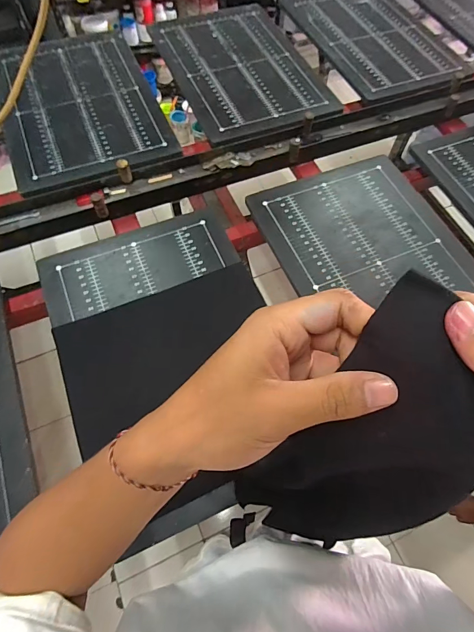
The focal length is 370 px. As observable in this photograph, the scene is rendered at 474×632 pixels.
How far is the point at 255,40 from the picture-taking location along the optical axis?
1.152 m

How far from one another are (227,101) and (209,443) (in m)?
1.062

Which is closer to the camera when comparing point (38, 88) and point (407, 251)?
point (407, 251)

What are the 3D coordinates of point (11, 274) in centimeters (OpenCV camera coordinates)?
(-97.7, -17.7, 165.9)

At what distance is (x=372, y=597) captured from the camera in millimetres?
332

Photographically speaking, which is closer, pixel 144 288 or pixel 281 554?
pixel 281 554

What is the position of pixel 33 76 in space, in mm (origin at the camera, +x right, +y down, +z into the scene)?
(-544, -643, 1037)

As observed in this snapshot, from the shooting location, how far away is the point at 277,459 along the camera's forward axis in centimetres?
59.1

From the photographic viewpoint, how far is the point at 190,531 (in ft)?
3.935

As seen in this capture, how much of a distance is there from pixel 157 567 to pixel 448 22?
202.7cm

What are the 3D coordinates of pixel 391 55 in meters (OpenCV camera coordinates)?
(0.472, -0.790, 1.124)

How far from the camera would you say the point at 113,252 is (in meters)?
0.801

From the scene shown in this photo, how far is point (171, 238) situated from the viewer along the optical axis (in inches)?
32.29

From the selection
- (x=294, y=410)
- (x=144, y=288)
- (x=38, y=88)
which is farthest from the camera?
(x=38, y=88)

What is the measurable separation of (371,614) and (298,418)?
0.904 ft

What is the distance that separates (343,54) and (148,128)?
2.107 ft

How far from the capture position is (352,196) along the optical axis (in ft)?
2.872

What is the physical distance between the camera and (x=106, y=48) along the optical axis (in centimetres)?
112.1

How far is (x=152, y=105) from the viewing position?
0.995 meters

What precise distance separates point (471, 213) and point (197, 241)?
0.648 meters

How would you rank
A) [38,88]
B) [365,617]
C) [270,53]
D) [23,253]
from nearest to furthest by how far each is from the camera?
[365,617]
[38,88]
[270,53]
[23,253]

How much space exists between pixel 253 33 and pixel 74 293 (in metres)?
0.994

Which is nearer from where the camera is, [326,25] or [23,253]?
[326,25]
